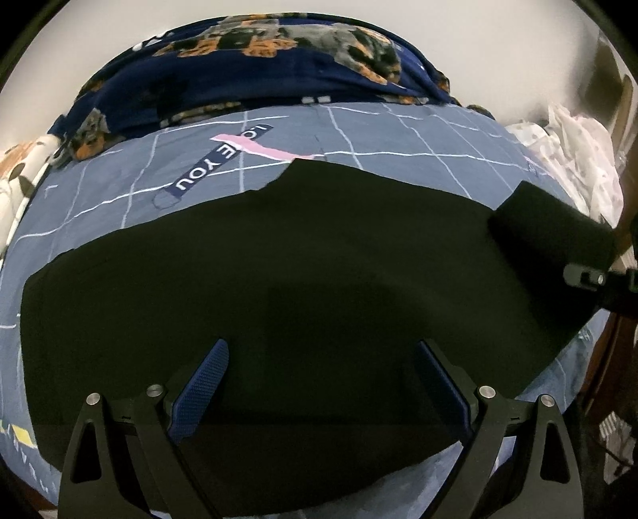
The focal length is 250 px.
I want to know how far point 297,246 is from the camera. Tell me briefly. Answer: About 15.2 centimetres.
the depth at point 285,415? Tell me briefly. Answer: Depth: 9.8 centimetres.
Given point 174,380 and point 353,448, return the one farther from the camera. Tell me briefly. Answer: Point 353,448, I'd say.
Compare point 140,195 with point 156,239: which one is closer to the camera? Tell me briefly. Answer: Pretty sure it's point 156,239.
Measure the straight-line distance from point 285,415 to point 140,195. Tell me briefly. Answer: About 23.8 centimetres, straight-line.
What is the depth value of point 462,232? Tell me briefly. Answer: About 18.3 centimetres.
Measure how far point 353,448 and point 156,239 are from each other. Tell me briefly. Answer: They're about 16.6 centimetres apart.
